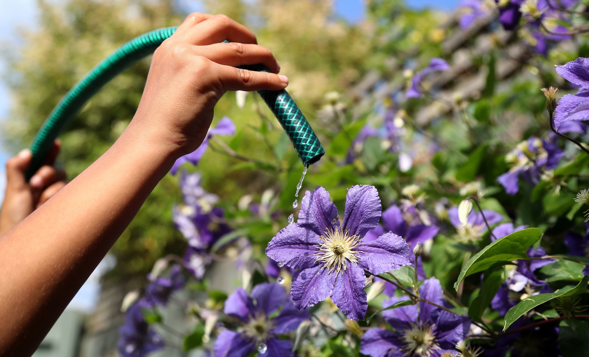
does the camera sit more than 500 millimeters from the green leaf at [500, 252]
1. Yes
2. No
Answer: 2
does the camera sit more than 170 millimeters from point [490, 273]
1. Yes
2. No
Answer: 1
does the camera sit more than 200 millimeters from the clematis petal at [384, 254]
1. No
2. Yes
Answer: 2
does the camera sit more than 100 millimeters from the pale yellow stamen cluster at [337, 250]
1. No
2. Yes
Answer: 2
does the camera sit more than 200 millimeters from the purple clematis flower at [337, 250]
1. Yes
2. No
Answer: 1
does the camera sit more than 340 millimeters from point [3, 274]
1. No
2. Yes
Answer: 1
